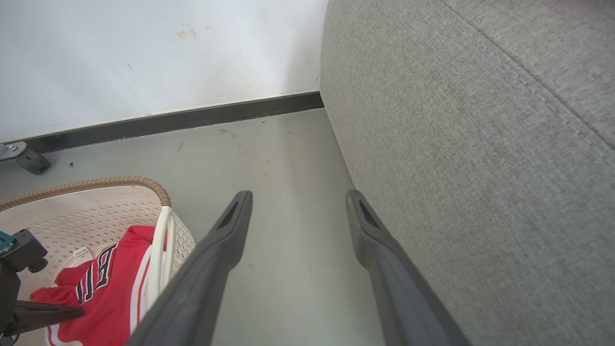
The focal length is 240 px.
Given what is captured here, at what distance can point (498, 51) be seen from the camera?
0.430 ft

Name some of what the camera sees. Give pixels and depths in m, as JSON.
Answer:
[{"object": "pale wall", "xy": [144, 57], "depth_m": 0.432}, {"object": "dark skirting", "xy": [192, 120], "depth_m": 0.562}]

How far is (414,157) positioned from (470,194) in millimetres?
55

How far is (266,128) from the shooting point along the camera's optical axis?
22.42 inches

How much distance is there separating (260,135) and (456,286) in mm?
500

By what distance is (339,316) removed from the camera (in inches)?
14.14

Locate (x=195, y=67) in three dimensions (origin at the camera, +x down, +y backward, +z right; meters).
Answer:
(-0.254, -0.466, -0.233)

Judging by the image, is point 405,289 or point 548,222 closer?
point 405,289

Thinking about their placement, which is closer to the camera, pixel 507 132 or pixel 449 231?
pixel 507 132

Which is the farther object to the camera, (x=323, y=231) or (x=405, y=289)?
(x=323, y=231)

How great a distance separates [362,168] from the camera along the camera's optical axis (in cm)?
28.6

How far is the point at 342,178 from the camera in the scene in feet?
1.604

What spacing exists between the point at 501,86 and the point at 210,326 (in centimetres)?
17.9

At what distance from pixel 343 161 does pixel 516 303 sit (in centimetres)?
41.5

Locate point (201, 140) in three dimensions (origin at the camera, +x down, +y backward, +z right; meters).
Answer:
(-0.122, -0.557, -0.260)

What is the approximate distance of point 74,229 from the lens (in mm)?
364

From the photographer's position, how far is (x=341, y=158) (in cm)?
51.6

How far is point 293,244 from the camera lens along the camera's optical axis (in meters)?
0.421
